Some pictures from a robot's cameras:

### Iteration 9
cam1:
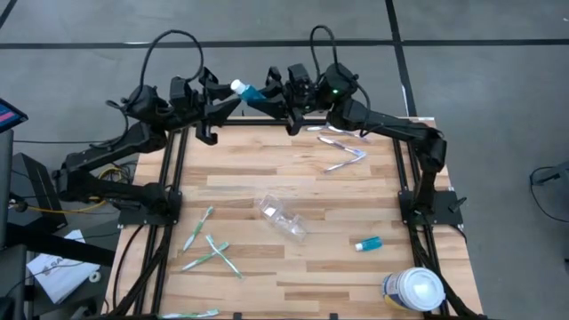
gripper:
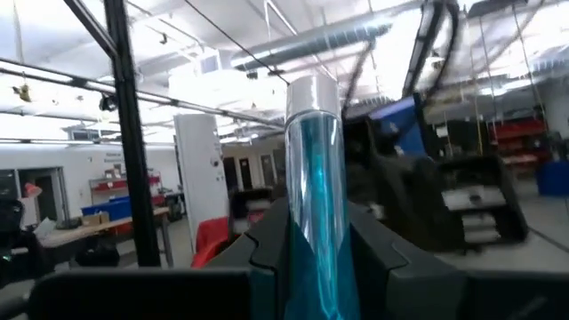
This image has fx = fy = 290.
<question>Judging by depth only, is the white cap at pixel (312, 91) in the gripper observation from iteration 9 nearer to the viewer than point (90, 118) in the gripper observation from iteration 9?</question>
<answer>Yep.</answer>
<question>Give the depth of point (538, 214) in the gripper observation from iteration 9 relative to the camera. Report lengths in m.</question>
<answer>About 4.4 m.</answer>

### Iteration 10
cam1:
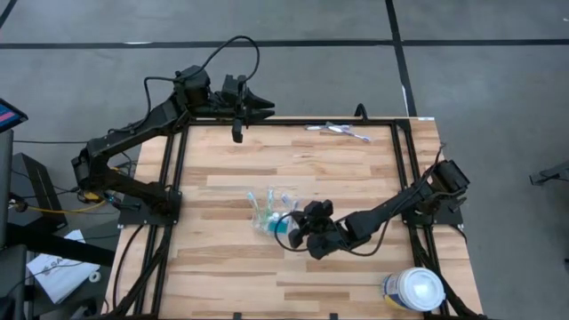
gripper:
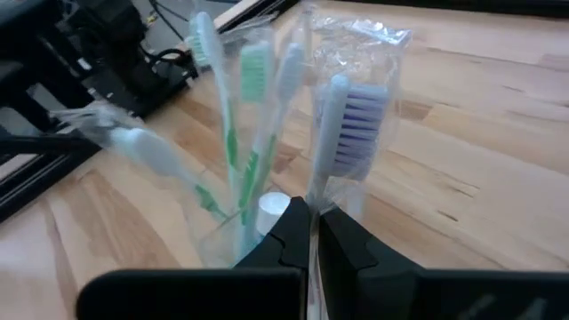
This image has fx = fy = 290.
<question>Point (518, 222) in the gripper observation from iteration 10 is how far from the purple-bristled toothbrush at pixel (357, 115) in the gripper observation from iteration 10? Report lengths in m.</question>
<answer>~0.2 m</answer>
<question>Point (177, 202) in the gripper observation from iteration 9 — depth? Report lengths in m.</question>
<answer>5.4 m, roughly.</answer>
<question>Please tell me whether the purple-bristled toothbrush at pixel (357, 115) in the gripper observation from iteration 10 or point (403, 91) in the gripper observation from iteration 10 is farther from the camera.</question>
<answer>Point (403, 91) in the gripper observation from iteration 10 is the more distant one.</answer>
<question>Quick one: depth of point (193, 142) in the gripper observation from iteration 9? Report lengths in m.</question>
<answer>Around 4.5 m.</answer>
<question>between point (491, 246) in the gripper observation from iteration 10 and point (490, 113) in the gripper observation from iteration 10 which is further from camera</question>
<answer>It's point (490, 113) in the gripper observation from iteration 10.</answer>
